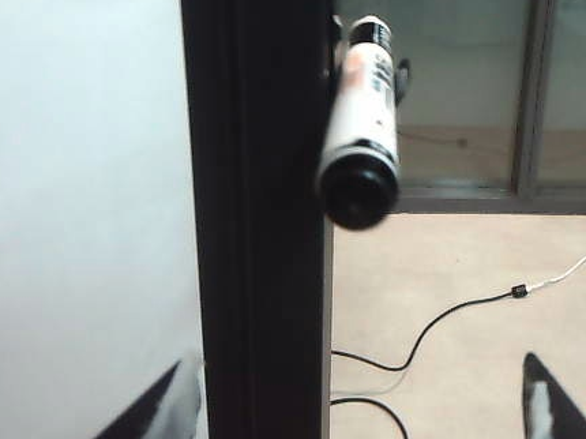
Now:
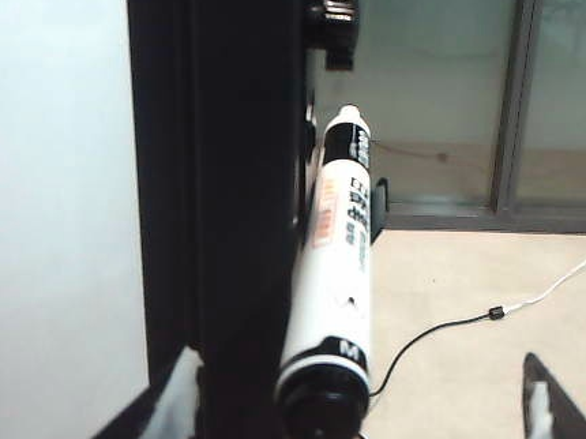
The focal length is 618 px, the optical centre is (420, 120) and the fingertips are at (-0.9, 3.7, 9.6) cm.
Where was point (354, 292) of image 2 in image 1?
[381, 119]
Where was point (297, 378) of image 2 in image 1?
[336, 165]
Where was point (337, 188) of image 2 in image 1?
[363, 59]
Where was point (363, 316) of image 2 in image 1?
[390, 135]
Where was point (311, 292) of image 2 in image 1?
[345, 116]
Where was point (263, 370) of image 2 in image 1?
[303, 215]
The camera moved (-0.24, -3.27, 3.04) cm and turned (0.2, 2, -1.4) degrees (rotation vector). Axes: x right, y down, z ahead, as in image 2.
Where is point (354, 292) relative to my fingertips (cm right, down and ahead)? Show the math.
Same point in image 1: (381, 119)
Lens distortion: small
With the camera's turn undone = (381, 119) rotated by (-0.2, -2, 1.4) degrees = (359, 120)
Disparity in y = 120 - 292 = -172 px
Pixels from centre = 120 - 120 = 0 px
Depth = (focal length · move down - pixels from centre · move ahead) / disparity = (618 · (-3.27) - 0 · 3.04) / (-172) = (-2020.86 - 0) / (-172) = -2020.86 / (-172) = 11.7 cm
Right of the camera = (x - centre x) · depth / focal length = (354 - 420) · 11.7 / 618 = -1.2 cm
Down from the camera = (y - centre y) · depth / focal length = (292 - 120) · 11.7 / 618 = 3.3 cm
Offset = (right, down, depth) - fingertips = (-1.2, 3.3, 11.7) - (-0.9, 3.7, 9.6) = (-0.3, -0.4, 2.1) cm
Is that point where the fingertips would close? no
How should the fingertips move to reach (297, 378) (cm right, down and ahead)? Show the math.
Same point in image 1: (336, 165)
Lens distortion: small
With the camera's turn undone = (336, 165) rotated by (-0.2, -2, 1.4) degrees = (313, 165)
Disparity in y = 165 - 378 = -213 px
Pixels from centre = 165 - 120 = 45 px
Depth = (focal length · move down - pixels from centre · move ahead) / disparity = (618 · (-3.27) - 45 · 3.04) / (-213) = (-2020.86 - 136.8) / (-213) = -2157.66 / (-213) = 10.1 cm
Right of the camera = (x - centre x) · depth / focal length = (297 - 420) · 10.1 / 618 = -2.0 cm
Down from the camera = (y - centre y) · depth / focal length = (378 - 120) · 10.1 / 618 = 4.2 cm
Offset = (right, down, depth) - fingertips = (-2.0, 4.2, 10.1) - (-0.9, 3.7, 9.6) = (-1.1, 0.5, 0.5) cm
Is that point where the fingertips would close? yes
